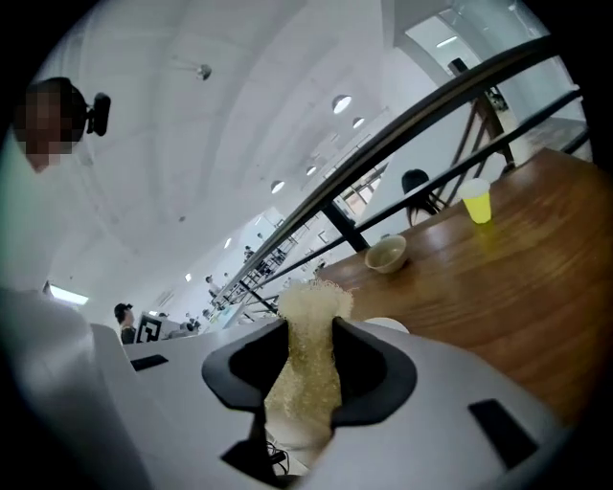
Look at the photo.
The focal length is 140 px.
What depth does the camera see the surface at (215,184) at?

11.6 feet

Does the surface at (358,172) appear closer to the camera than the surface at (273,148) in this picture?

yes

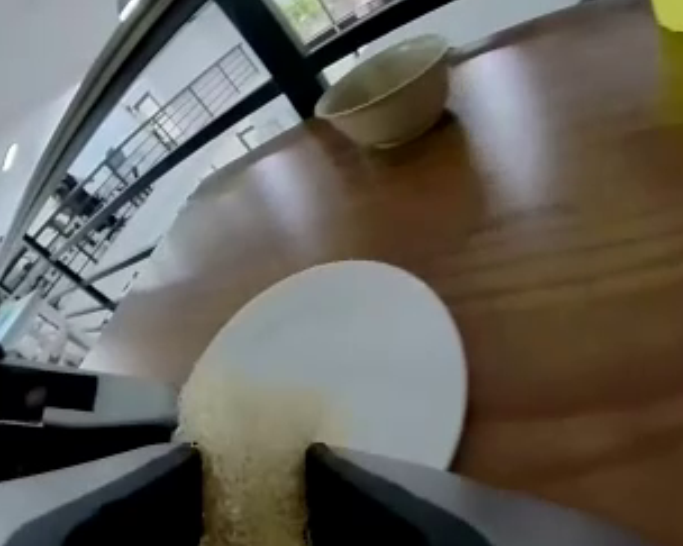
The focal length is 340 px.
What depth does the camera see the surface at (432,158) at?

0.8 feet

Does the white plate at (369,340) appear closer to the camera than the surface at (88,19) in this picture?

yes

